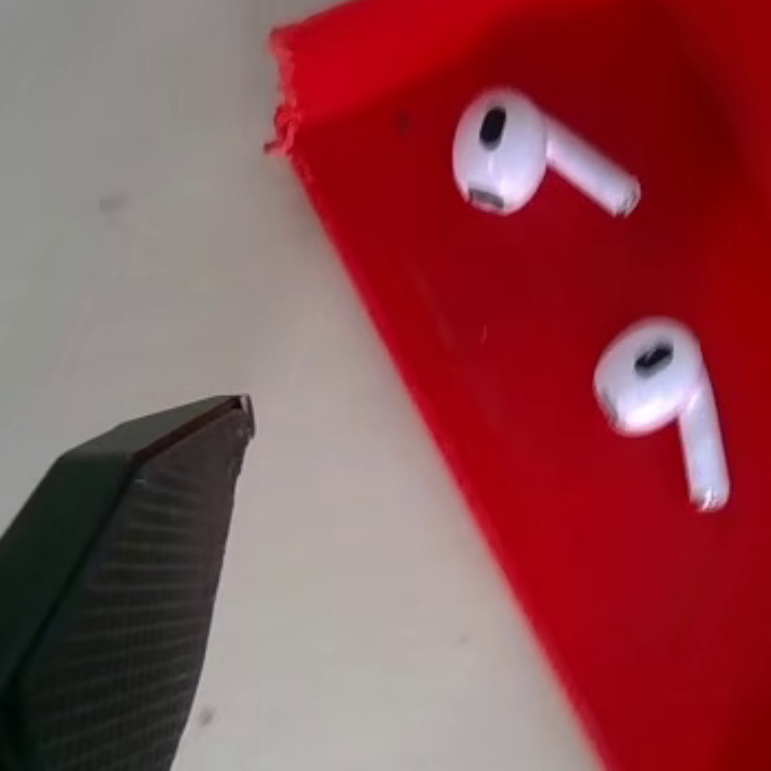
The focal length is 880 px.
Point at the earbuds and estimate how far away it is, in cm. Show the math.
Location: (657, 385)
Edge pixels: (623, 433), (714, 403)
Apparent size = √((714 − 623)² + (433 − 403)²) = 96 px
Actual size ≈ 2.2 cm
Depth = focal length × actual size / apparent size = 880 × 2.2 / 96 = 20.2 cm
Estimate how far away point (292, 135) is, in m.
0.187
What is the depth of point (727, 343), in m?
0.207
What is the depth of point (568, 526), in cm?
19.4
